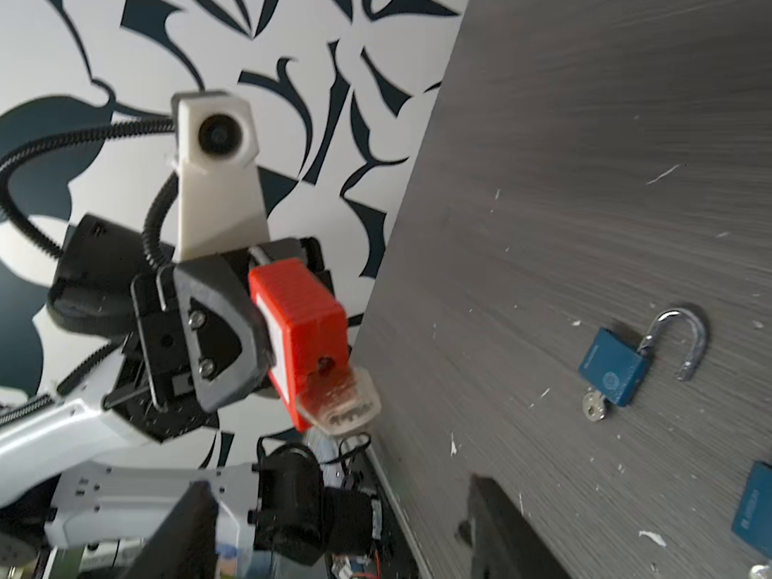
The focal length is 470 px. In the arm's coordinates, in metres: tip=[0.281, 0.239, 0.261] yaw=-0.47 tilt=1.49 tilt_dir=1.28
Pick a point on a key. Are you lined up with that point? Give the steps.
Key: pixel (341, 403)
Where the gripper would land if lowered straight down: (337, 503)
Error right in the picture ≈ -0.031 m
Error up in the picture ≈ 0.043 m
Picture right, in the arm's axes = (cos(yaw), sin(yaw)) = (cos(-0.47), sin(-0.47)) = (0.892, -0.453)
Picture up, in the arm's axes = (-sin(yaw), cos(yaw)) = (0.453, 0.892)
Move = error right × picture right + error up × picture up = -0.031 × (0.892, -0.453) + 0.043 × (0.453, 0.892) = (-0.008, 0.052) m
New position = tip + move = (0.281, 0.239) + (-0.008, 0.052) = (0.273, 0.291) m
Length of the move = √((-0.008)² + 0.052²) = 0.053 m
Lined up (within 0.02 m)? 0.053 ≥ 0.02, so no
